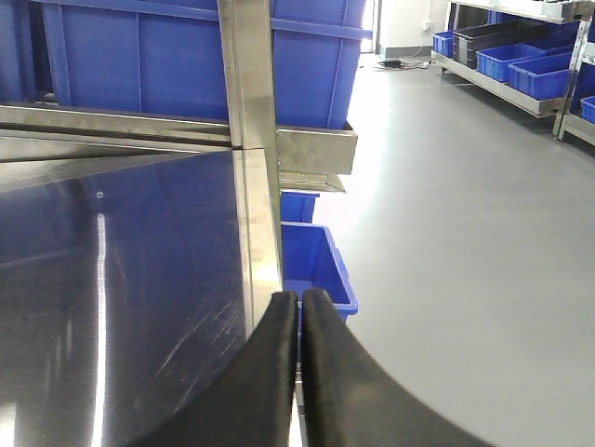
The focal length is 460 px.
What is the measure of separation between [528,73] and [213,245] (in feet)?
10.00

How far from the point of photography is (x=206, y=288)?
382mm

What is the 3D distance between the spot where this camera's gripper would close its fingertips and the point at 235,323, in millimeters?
236

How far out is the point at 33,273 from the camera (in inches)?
15.79

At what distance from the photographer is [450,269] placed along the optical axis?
173.0 cm

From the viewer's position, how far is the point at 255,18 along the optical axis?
0.58m

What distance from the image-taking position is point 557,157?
2.63 meters

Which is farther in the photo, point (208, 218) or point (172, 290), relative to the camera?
point (208, 218)

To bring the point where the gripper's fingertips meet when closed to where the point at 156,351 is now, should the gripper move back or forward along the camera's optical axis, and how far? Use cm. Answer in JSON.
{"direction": "forward", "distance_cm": 19.9}

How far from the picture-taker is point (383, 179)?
2.44 metres

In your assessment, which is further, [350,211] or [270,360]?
[350,211]

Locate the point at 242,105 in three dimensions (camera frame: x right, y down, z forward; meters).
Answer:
(-0.077, -0.142, 0.637)

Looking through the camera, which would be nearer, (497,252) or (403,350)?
(403,350)

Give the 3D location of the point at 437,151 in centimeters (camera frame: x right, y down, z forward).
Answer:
(83.3, -34.0, 275.6)

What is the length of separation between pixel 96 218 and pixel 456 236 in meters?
1.69

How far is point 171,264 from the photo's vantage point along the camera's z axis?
1.352 ft

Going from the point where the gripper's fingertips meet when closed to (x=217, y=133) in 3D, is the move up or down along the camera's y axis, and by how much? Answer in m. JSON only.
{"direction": "up", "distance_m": 0.142}

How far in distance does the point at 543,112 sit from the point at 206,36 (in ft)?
9.20

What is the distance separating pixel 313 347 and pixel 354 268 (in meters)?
1.68

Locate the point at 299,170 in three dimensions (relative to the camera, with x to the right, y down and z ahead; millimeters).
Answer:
(4, -61, 753)

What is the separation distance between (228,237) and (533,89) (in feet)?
9.81

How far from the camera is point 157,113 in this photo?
72.5 cm

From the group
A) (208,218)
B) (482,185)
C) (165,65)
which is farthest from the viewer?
(482,185)

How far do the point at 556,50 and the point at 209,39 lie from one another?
10.842ft

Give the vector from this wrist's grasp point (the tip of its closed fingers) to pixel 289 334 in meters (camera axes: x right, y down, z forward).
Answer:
(-0.002, -0.005, -0.028)

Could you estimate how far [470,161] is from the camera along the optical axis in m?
2.62

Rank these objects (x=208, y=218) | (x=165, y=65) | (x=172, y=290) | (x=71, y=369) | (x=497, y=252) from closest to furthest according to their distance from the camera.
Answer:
(x=71, y=369), (x=172, y=290), (x=208, y=218), (x=165, y=65), (x=497, y=252)
